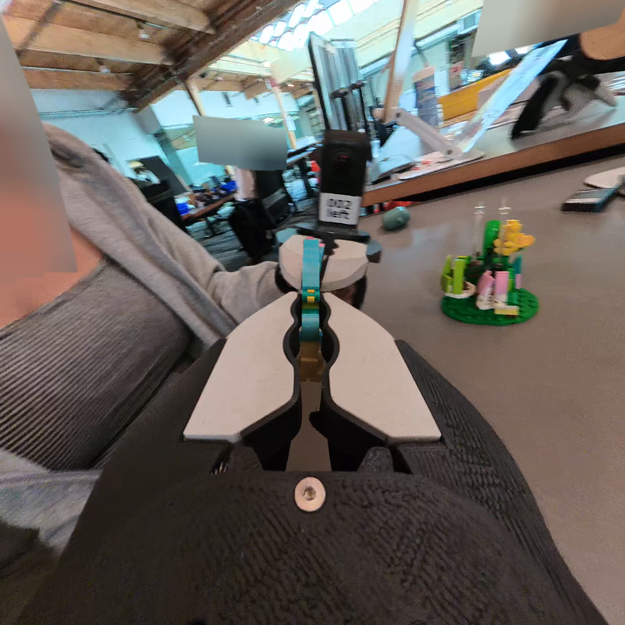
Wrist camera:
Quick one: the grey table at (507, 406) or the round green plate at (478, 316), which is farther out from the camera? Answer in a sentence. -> The round green plate sits farther back.
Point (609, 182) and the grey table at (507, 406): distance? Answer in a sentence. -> They're about 42.4 cm apart.
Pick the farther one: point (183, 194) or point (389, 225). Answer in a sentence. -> I'd go with point (183, 194).
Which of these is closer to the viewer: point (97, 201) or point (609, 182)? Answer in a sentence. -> Point (97, 201) is in front.
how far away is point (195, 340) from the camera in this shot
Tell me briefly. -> Roughly 37.3 cm.
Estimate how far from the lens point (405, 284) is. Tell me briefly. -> Roughly 34.1 cm from the viewpoint.
